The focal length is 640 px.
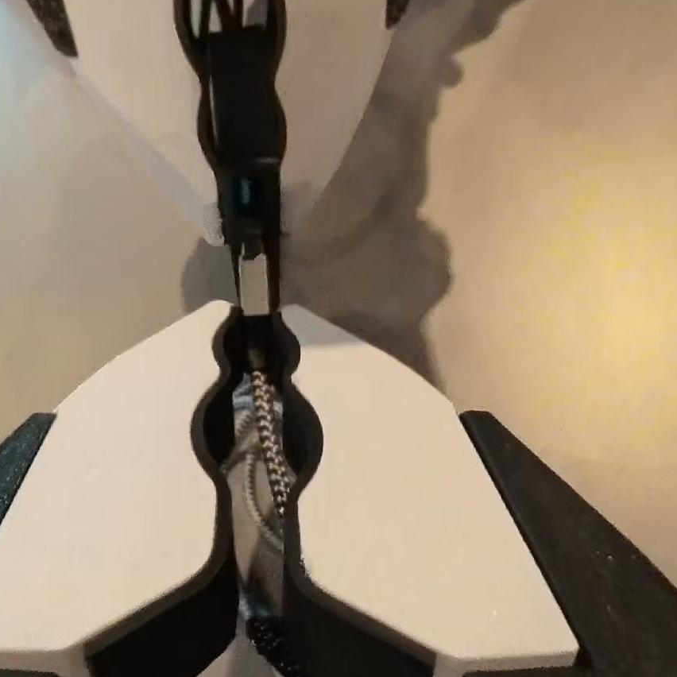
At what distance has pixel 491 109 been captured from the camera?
0.240 meters

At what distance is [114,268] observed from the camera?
26.4cm

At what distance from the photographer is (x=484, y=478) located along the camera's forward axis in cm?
8.6

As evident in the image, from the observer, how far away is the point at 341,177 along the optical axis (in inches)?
9.75

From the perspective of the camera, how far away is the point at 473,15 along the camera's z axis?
0.253 meters

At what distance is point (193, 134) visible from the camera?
0.137 m

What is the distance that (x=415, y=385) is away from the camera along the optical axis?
0.337ft
